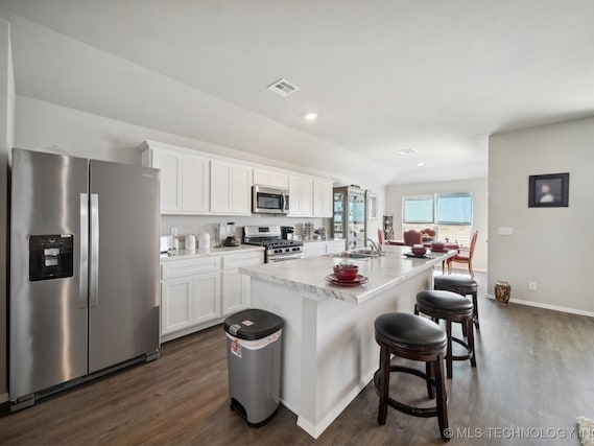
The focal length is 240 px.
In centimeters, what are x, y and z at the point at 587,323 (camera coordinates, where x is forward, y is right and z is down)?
(318, 386, 133)

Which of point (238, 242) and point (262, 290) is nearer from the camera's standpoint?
point (262, 290)

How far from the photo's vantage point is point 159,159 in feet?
9.69

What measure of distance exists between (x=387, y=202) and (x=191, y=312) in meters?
7.24

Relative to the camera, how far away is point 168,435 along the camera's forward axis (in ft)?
5.11

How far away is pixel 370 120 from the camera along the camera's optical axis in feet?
12.0

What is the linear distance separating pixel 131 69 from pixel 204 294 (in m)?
2.50

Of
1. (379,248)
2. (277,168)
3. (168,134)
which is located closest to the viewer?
(379,248)

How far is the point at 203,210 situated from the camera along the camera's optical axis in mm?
3404

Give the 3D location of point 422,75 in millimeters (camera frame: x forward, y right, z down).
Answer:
(2463, 1278, -1499)

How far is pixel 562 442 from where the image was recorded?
1.47 meters

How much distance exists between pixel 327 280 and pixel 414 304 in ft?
5.68

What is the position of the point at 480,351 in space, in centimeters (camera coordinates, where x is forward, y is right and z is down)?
(253, 193, 135)

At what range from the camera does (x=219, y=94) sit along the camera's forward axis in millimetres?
2916

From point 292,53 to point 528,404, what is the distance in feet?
11.0

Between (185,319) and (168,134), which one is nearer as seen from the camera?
(185,319)

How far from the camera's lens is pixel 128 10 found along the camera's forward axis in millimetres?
1766

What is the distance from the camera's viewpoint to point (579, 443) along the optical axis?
1.46 m

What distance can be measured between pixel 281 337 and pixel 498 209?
14.4 feet

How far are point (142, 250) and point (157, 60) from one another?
180 centimetres

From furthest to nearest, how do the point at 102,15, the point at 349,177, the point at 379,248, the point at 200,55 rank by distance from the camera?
the point at 349,177
the point at 379,248
the point at 200,55
the point at 102,15

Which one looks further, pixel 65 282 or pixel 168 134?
pixel 168 134

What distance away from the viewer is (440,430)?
152cm
